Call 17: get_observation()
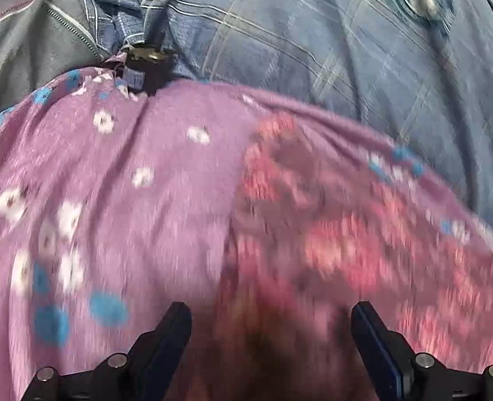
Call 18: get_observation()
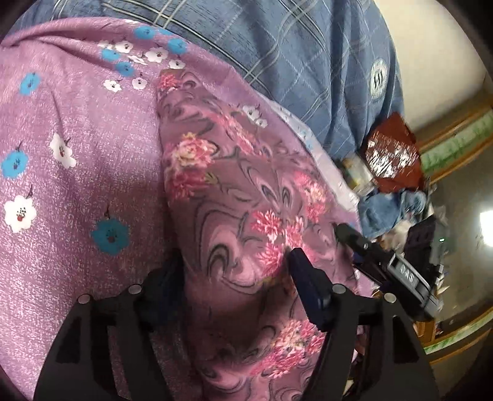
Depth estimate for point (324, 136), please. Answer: 0.400 metres.
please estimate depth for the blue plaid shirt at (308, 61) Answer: 0.235 metres.
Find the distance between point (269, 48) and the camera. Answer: 0.198 metres.
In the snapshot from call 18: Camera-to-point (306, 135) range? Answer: 0.311 metres.
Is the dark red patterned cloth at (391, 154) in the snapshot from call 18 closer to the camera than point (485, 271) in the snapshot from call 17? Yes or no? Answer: No.
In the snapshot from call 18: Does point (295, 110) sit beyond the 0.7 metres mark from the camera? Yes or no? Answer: No.
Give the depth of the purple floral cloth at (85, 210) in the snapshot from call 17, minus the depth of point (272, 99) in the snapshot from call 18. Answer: -0.124 metres.
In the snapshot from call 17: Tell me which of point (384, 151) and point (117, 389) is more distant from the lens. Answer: Point (384, 151).
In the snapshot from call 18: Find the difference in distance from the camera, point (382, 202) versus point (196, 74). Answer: 0.295 metres.
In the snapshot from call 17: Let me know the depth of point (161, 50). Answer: 0.313 metres.
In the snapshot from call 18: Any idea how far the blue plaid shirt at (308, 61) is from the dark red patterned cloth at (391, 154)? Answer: 0.442 metres.
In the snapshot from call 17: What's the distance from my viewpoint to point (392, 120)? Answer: 0.317 metres.
